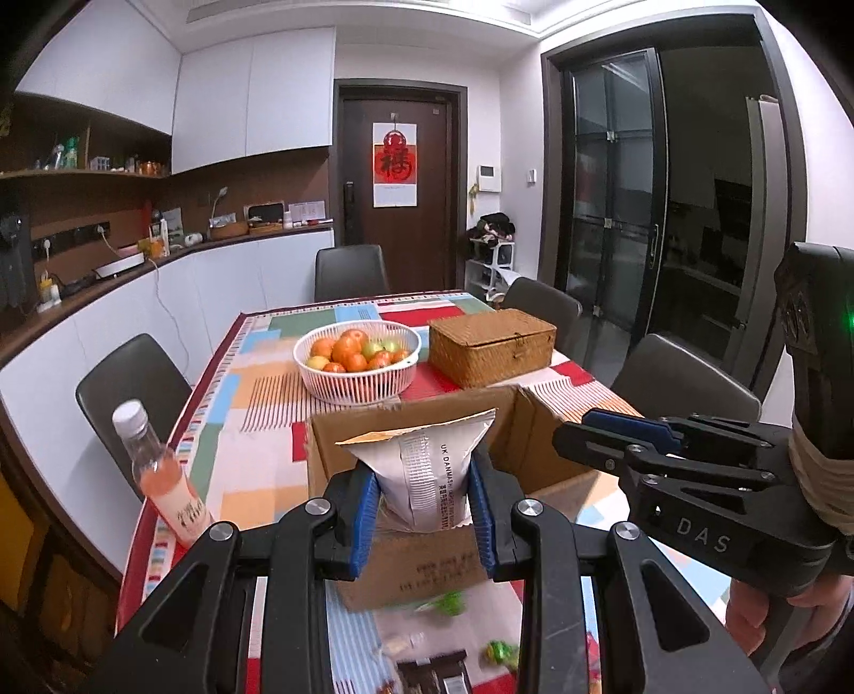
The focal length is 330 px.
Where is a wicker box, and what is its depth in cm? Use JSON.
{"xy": [491, 347], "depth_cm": 62.3}
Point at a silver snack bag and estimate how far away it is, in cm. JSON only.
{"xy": [427, 475], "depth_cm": 9.9}
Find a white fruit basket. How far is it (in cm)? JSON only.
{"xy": [358, 361], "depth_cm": 58.7}
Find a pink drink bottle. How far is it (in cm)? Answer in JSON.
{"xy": [166, 481], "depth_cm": 25.6}
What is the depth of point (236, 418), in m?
0.539
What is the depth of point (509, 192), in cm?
216.0
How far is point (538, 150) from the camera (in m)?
1.711
